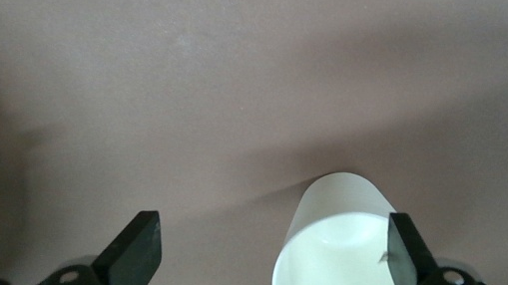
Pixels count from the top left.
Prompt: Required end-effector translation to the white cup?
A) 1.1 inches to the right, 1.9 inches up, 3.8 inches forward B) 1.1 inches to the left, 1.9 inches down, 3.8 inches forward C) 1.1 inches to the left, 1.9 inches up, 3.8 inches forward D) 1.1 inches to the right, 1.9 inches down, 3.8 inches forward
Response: D)

